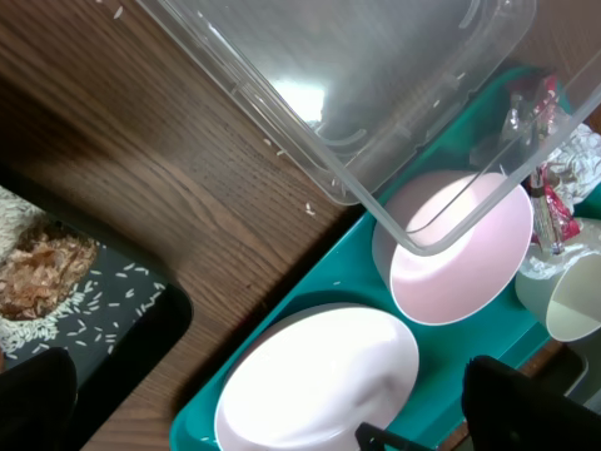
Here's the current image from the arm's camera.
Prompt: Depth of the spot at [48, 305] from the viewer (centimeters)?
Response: The spot at [48, 305] sits about 22.3 centimeters away.

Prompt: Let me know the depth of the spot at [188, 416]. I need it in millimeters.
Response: It's about 316 millimeters away.

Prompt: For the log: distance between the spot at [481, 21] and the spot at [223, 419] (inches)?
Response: About 13.7 inches apart.

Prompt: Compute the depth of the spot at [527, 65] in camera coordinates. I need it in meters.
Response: About 0.302 meters.

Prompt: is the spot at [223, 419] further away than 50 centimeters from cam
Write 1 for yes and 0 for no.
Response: 0

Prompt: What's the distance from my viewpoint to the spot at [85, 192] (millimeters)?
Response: About 225 millimeters.

